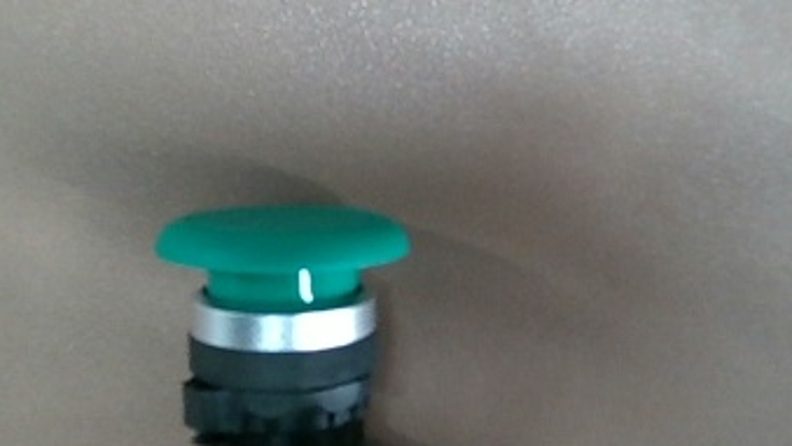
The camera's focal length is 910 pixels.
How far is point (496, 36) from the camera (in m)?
0.152
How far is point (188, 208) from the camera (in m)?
0.162
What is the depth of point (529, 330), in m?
0.159
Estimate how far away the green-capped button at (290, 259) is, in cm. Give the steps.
True size ~ 3.5 cm
Edges: (162, 259), (400, 259)
Apparent size = 400 - 162 = 238 px
Depth = focal length * true size / apparent size = 910 * 3.5 / 238 = 13.4 cm
